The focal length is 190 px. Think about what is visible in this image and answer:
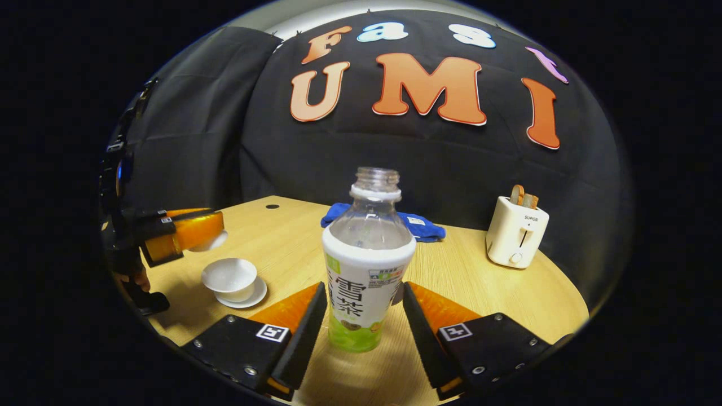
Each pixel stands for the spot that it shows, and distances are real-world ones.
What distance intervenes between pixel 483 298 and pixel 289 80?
106.0 centimetres

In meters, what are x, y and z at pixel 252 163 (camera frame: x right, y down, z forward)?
(-0.562, -0.256, 0.781)

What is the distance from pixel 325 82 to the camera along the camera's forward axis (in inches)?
20.51

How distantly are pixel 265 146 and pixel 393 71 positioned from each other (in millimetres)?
647

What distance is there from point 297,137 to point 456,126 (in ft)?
1.846

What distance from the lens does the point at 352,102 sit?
505mm

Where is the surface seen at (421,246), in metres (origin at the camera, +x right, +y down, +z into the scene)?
(0.141, 0.105, 0.405)

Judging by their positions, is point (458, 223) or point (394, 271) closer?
point (394, 271)

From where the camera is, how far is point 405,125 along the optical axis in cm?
46.1

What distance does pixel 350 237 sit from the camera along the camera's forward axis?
97 mm

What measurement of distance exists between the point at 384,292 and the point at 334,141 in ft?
1.893

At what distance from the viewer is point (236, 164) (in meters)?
0.756

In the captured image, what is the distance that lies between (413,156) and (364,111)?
22.8 centimetres

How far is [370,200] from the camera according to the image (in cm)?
10.0

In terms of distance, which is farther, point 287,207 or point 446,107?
point 287,207

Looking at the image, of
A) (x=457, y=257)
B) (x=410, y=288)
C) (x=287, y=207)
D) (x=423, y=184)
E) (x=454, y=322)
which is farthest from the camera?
(x=287, y=207)

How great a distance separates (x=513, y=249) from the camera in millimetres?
275

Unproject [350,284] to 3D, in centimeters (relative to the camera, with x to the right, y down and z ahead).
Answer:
(-0.7, 5.1, 9.8)

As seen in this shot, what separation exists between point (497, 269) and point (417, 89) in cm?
57.4

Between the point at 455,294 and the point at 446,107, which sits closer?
the point at 455,294

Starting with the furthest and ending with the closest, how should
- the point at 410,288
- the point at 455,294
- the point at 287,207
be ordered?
1. the point at 287,207
2. the point at 455,294
3. the point at 410,288

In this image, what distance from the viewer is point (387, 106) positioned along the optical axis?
1.514ft

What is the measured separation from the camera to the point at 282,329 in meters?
0.066
